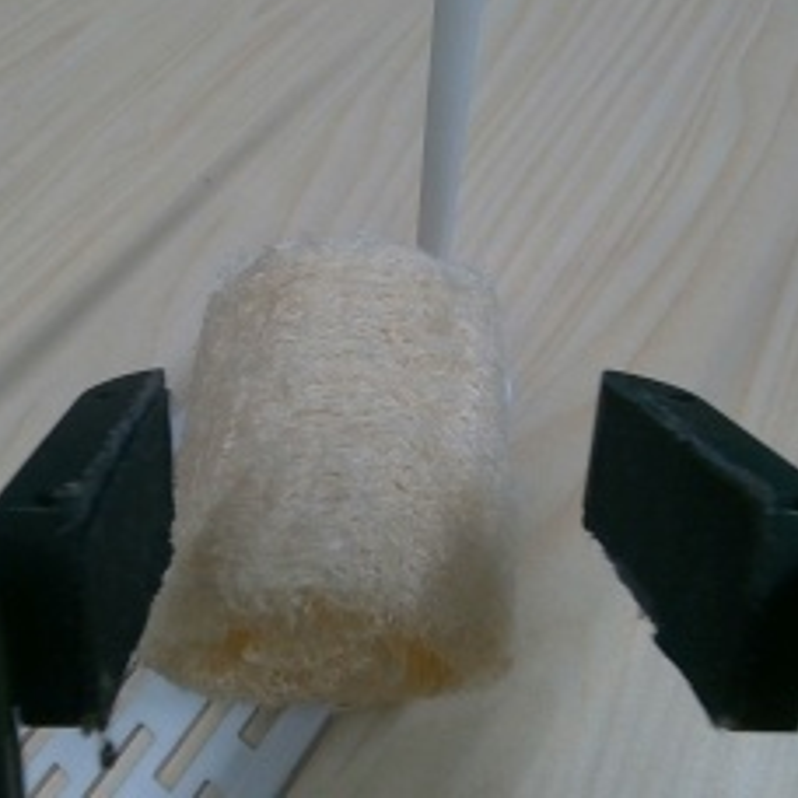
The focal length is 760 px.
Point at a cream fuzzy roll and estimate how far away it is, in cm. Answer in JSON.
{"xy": [334, 600], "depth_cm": 11.1}
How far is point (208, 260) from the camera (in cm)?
22.4
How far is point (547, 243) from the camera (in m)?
0.223
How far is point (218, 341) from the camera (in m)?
0.143
